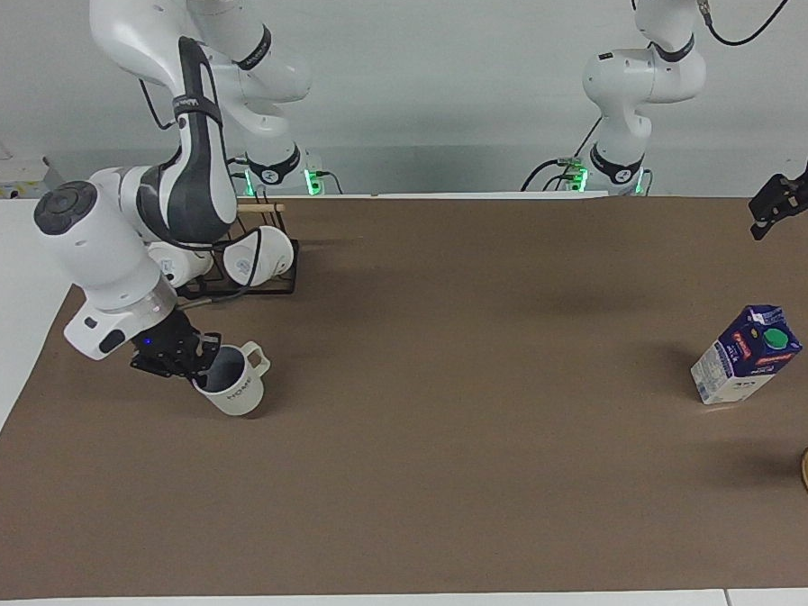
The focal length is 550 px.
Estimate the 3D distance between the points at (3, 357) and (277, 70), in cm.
72.3
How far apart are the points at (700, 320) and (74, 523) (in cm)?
110.6
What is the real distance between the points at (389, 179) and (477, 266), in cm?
99.3
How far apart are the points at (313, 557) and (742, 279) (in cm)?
95.2
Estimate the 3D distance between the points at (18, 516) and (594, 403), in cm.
91.7
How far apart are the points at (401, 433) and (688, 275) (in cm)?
66.2
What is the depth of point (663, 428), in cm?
93.1
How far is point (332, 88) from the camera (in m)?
1.698
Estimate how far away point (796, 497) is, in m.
0.871
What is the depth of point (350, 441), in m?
0.908
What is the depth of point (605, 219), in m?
1.211
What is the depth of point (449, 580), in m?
0.789
